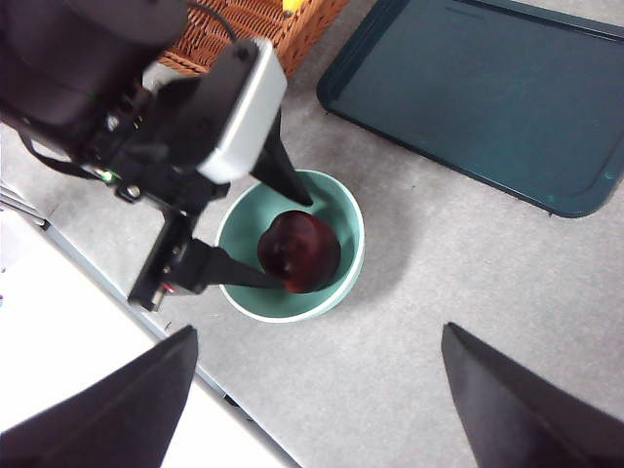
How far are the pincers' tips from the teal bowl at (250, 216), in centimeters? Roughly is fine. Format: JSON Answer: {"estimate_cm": 24}
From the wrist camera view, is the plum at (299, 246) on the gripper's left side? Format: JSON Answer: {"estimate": true}
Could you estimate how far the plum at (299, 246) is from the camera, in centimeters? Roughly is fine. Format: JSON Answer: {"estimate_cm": 31}
